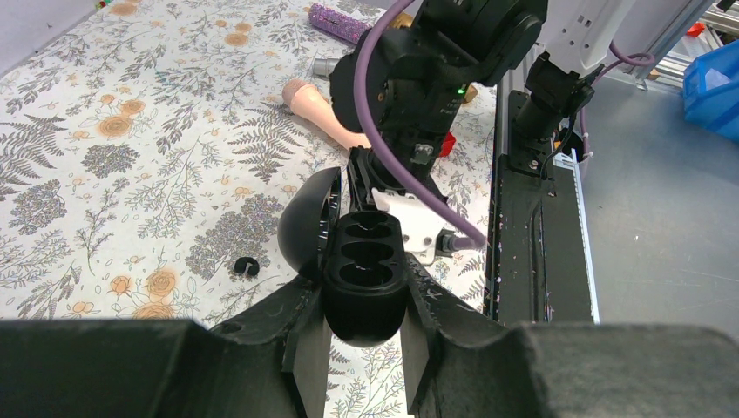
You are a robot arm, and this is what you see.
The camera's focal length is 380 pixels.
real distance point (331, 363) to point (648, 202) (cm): 69.6
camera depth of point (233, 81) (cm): 58.7
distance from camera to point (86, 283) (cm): 38.0
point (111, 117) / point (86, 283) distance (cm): 24.9
